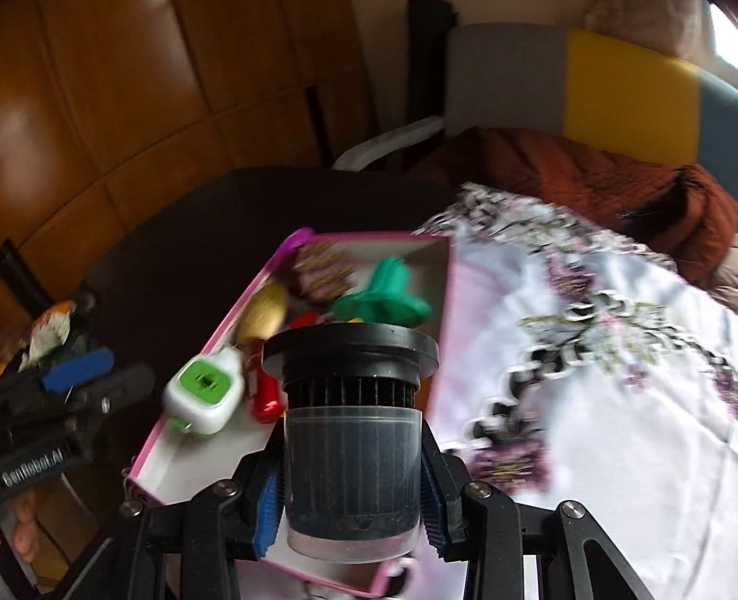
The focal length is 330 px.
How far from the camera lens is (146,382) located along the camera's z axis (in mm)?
148

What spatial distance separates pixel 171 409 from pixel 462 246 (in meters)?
0.313

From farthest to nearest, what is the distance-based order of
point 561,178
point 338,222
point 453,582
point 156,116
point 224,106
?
point 224,106 → point 156,116 → point 561,178 → point 338,222 → point 453,582

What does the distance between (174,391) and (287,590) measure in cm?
14.8

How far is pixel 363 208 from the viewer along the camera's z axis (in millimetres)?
452

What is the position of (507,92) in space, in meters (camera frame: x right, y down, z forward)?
(0.391, -0.595, 0.723)

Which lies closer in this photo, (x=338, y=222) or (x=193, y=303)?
(x=193, y=303)

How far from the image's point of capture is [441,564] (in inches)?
5.30

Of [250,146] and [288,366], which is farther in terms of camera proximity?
[250,146]

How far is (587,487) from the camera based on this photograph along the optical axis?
148mm

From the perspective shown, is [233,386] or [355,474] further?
[233,386]

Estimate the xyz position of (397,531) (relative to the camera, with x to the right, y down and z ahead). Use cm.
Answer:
(0.9, 6.4, 7.4)

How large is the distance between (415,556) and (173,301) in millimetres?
394

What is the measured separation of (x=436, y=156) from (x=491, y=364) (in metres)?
0.709

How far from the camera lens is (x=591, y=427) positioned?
0.580ft

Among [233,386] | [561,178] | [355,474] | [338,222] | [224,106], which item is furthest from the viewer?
[224,106]

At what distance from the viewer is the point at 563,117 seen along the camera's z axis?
25.53 inches

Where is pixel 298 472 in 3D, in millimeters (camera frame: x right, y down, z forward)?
(-19, 47, 80)

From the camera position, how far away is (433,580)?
0.127 metres

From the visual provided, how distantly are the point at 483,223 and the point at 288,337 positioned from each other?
339 mm

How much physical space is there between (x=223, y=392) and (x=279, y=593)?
0.141 metres

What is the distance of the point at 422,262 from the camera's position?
323mm

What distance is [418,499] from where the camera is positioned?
0.273 feet
